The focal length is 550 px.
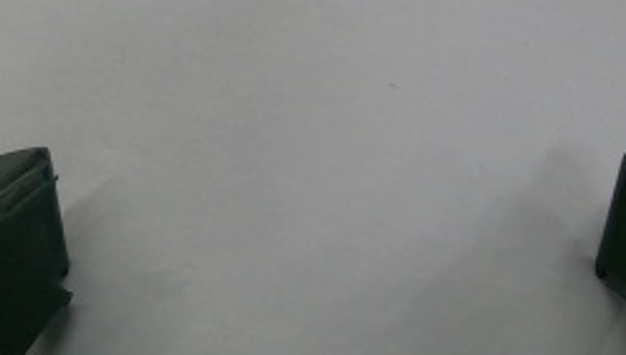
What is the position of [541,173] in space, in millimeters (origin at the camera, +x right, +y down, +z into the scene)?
(43, -1, 106)

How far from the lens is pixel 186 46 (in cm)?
11.3

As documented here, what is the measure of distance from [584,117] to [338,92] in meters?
0.050

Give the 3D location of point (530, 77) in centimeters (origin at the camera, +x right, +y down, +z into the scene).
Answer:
(4.5, -2.1, 11.5)

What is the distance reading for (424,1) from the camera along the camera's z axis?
0.399ft

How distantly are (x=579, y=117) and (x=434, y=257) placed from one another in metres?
0.043

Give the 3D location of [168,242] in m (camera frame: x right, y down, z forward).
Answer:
(-0.026, 0.012, 0.097)

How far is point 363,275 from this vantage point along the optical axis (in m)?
0.096

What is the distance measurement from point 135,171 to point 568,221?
81 millimetres

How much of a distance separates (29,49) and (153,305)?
0.197 feet

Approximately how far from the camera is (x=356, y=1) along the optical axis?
120mm

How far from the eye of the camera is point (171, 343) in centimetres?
9.0

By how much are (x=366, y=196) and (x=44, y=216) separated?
5.4 centimetres

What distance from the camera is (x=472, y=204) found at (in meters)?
0.103

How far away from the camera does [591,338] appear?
3.72 inches

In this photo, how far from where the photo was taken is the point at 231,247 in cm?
9.7

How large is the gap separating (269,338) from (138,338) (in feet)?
0.072

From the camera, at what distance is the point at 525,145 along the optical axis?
4.27 inches
